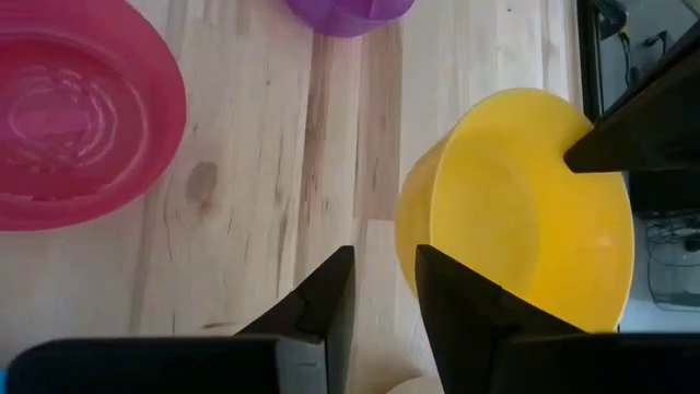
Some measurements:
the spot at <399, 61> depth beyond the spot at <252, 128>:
7.8 cm
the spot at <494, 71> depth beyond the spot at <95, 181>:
20.3 cm
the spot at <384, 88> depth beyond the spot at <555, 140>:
12.9 cm
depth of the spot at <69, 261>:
18.1 cm
